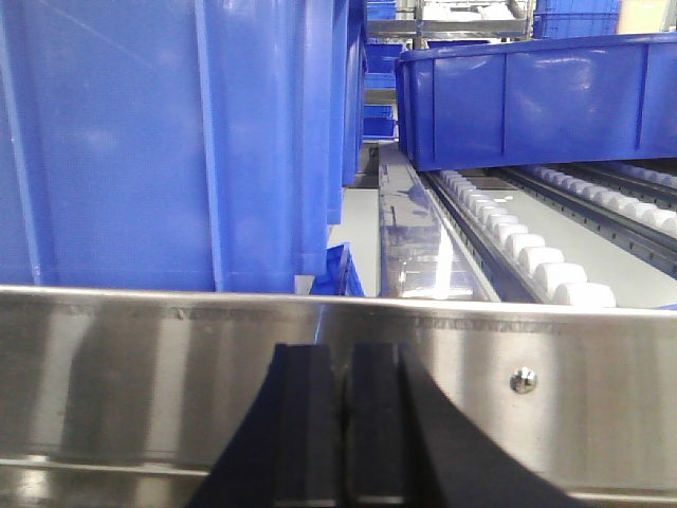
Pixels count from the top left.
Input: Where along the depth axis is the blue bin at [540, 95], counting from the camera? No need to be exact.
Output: 0.75 meters.
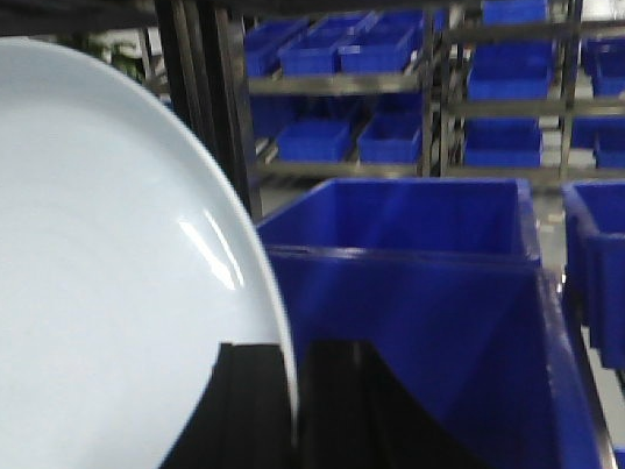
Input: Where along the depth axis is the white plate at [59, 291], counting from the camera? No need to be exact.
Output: 0.17 meters.
